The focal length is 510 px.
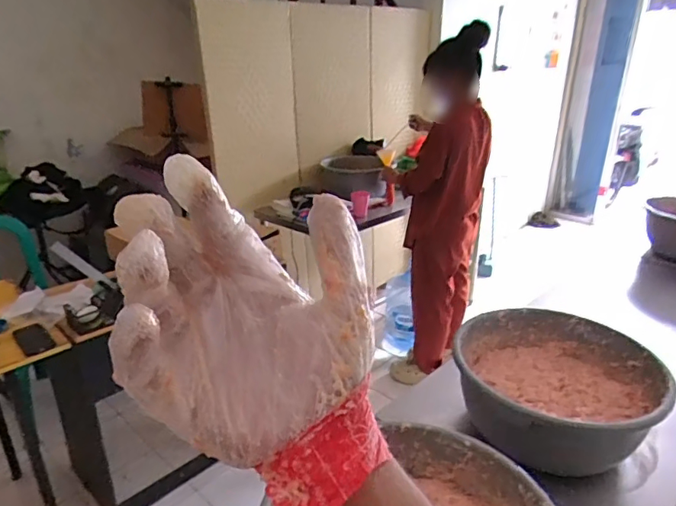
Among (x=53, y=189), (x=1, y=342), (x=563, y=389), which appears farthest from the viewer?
(x=53, y=189)

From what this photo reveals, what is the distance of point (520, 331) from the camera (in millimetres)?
1114

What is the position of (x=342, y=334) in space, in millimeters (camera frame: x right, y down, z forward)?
(2, 40, 252)

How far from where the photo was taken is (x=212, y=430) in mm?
242

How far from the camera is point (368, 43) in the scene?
226.9 cm

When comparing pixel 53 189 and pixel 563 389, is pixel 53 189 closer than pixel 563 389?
No

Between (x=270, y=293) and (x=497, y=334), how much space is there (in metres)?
0.94

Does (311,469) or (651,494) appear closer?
(311,469)

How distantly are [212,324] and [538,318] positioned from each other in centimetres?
100.0

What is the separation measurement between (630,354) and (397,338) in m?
1.68

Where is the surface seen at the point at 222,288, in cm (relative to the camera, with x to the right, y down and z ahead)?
(-6.0, 1.9, 26.5)

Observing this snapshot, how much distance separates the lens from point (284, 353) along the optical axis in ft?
0.81

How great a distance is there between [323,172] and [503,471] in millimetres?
1600

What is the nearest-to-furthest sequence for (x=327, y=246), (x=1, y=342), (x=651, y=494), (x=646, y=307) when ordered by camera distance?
(x=327, y=246) < (x=651, y=494) < (x=1, y=342) < (x=646, y=307)

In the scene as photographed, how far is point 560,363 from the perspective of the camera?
1.08 metres

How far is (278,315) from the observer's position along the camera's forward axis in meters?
0.26

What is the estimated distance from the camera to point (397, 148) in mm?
2555

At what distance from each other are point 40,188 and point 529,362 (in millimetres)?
2390

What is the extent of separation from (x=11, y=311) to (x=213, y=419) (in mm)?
1508

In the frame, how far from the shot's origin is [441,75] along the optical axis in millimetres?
2047

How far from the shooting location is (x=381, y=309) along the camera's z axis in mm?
2721

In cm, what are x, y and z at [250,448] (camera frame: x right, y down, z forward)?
(-4.1, 9.2, 24.0)
